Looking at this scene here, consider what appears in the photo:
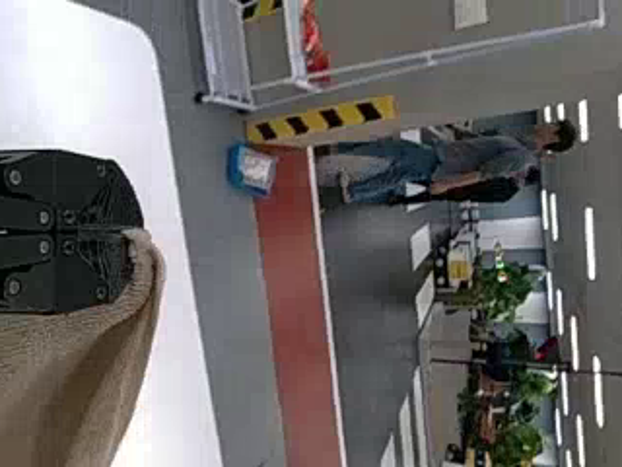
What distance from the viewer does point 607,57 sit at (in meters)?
1.66

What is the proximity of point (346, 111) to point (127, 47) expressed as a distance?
1671mm

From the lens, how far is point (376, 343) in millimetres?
4461

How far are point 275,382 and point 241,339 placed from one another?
0.46m

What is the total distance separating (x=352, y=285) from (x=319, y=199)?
38.98 inches

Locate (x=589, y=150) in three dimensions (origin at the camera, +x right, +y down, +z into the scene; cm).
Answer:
(453.8, -135.2, 711.4)

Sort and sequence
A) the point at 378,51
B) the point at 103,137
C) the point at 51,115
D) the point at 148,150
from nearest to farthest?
the point at 51,115 → the point at 103,137 → the point at 148,150 → the point at 378,51

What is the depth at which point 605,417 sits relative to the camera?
7.10 metres

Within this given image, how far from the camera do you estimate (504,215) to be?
36.262ft

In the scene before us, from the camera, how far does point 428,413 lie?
6579 millimetres

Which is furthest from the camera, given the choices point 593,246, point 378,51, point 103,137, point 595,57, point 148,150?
point 593,246

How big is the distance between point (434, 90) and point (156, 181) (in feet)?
5.53

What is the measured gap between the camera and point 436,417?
7063mm

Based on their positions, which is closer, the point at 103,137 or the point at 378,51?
the point at 103,137

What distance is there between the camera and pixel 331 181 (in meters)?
3.57

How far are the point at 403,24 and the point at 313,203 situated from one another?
149.6 centimetres

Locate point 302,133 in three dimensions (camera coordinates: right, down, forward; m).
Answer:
(-0.050, -0.530, 2.227)

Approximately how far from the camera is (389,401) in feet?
15.61

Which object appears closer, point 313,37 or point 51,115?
point 51,115

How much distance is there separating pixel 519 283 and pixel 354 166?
631.1 centimetres

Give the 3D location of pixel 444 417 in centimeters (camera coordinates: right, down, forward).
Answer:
(236.0, 327.9, 764.9)

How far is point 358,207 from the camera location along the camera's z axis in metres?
4.25
